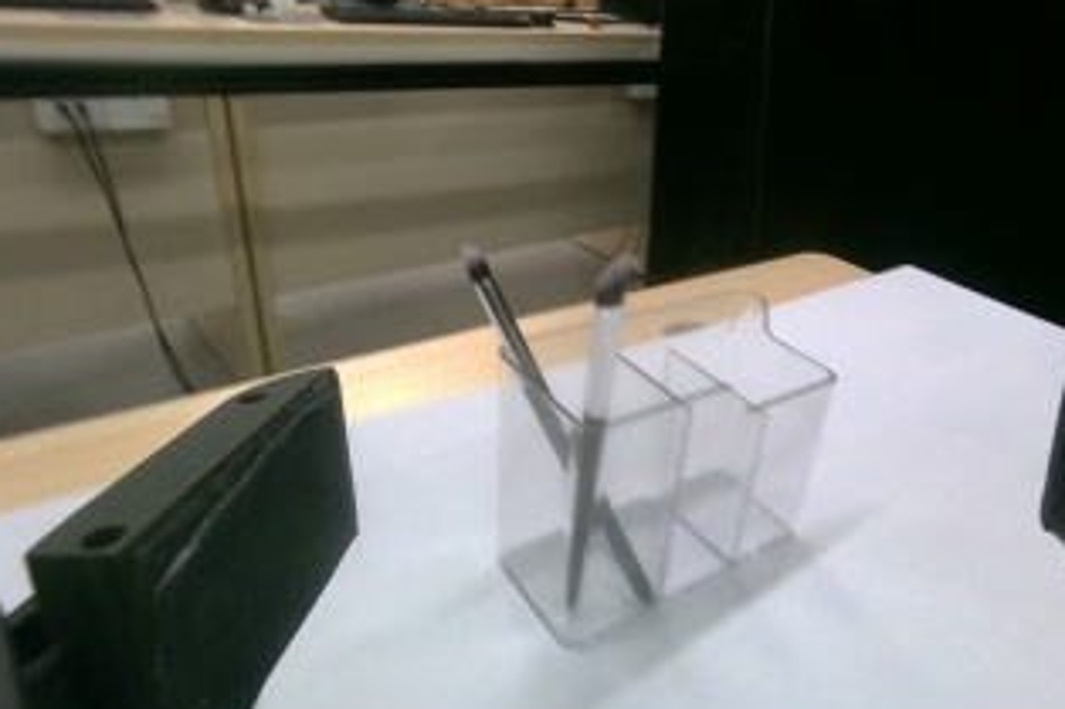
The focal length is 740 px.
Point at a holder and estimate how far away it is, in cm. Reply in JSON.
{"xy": [707, 435], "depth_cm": 26.2}
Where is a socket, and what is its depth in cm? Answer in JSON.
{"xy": [123, 117], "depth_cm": 112.7}
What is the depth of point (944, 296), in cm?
61.8
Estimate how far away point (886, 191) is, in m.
1.296
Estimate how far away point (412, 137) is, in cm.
146.8
